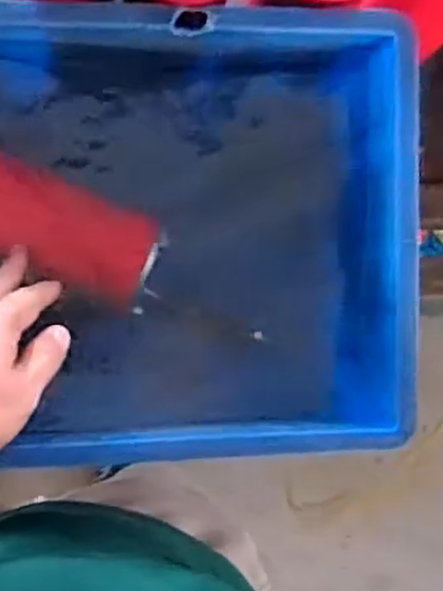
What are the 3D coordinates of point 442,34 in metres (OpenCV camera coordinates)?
(0.166, -0.195, 0.593)

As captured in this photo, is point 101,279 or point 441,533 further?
point 441,533

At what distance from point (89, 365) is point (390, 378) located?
0.728 feet

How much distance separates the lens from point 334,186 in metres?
0.594

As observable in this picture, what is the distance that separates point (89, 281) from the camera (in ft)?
1.799

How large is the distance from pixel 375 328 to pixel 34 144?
0.281m

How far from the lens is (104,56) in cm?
53.3

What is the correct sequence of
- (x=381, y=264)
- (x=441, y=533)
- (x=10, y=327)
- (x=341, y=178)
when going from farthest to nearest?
(x=441, y=533) > (x=341, y=178) > (x=381, y=264) > (x=10, y=327)

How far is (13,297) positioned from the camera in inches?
17.62

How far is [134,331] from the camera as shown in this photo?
0.560m

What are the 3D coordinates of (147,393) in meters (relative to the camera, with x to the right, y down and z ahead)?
(-0.060, 0.079, 0.559)

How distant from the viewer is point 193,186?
1.869 ft

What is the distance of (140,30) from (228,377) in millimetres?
261

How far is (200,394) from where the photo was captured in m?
0.572

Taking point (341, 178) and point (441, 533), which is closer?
point (341, 178)

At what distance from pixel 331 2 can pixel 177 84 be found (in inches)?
4.66

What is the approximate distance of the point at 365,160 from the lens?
0.569m

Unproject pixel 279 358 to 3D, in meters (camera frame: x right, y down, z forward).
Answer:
(0.046, 0.053, 0.588)

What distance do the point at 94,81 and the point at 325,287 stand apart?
24.3 cm

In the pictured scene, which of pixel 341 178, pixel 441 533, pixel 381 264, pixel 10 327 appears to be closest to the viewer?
pixel 10 327

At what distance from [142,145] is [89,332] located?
148 millimetres

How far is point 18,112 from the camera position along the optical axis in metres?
0.515

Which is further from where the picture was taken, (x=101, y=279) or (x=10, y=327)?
(x=101, y=279)
